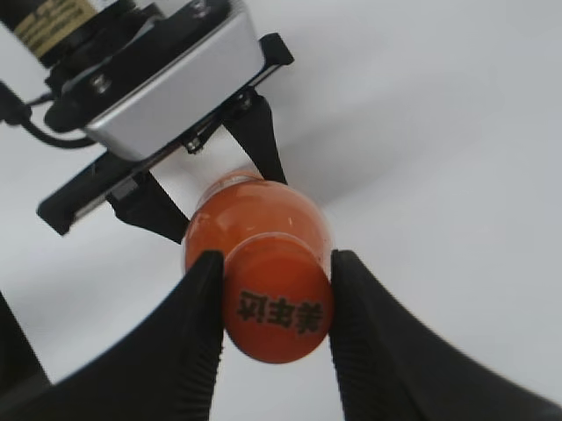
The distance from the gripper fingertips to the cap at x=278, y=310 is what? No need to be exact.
2 cm

